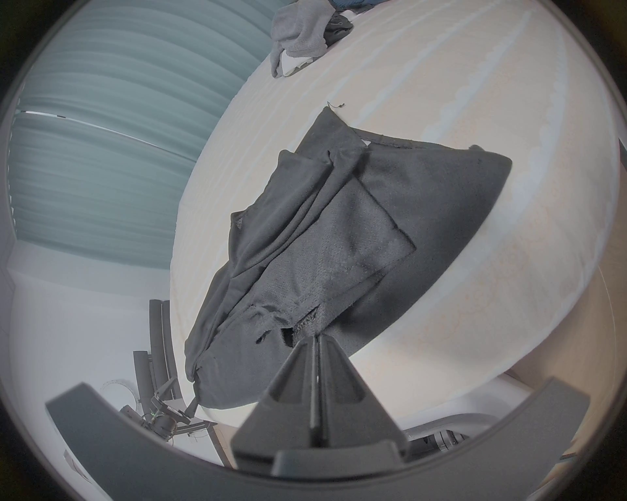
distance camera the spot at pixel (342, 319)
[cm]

11.3

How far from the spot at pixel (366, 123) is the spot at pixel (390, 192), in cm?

9.0

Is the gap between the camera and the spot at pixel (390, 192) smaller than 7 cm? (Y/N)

N

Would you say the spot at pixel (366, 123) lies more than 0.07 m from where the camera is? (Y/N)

Y

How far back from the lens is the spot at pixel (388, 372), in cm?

9.6

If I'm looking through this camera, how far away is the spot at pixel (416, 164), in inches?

3.9

